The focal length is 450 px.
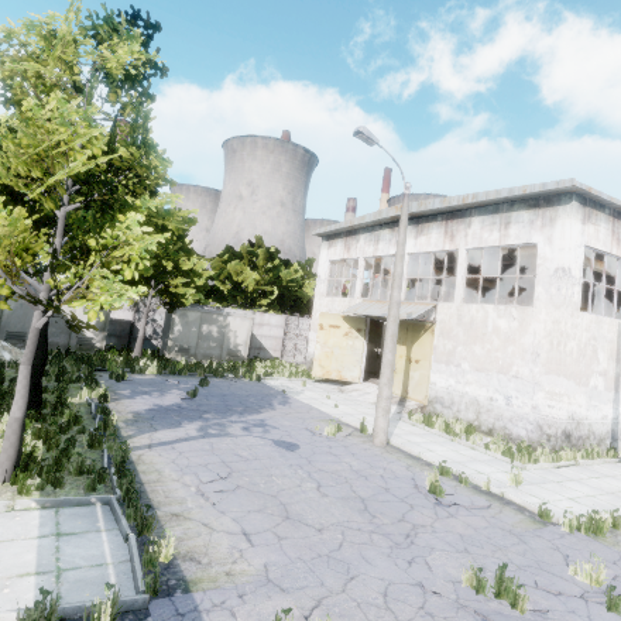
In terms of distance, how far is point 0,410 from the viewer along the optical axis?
42.5ft

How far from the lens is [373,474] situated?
40.5 ft

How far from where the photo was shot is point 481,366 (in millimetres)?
19769

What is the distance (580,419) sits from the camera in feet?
57.2

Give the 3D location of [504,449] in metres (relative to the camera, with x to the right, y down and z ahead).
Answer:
(6.81, 4.79, 16.38)

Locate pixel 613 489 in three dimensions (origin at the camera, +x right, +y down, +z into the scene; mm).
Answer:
(8998, 5226, 13982)

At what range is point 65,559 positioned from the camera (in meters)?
6.88

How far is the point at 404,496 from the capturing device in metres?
11.1

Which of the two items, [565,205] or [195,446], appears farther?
[565,205]

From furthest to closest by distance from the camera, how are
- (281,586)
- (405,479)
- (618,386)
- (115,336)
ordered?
(115,336)
(618,386)
(405,479)
(281,586)

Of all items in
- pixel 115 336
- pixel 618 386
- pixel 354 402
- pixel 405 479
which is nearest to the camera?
pixel 405 479

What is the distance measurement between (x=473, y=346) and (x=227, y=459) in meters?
12.6

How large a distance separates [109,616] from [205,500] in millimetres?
3801

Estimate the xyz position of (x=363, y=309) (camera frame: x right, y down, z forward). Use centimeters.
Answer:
(299, -14, 2559)

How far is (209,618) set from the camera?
606cm

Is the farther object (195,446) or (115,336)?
(115,336)

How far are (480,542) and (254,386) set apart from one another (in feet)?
52.1

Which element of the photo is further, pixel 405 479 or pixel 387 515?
pixel 405 479

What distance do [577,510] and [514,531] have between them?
2996 mm

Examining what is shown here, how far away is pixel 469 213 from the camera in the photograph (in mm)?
21115

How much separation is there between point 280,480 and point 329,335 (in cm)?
1661

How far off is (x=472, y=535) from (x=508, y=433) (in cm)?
1005

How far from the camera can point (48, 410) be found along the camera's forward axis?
14.3 meters
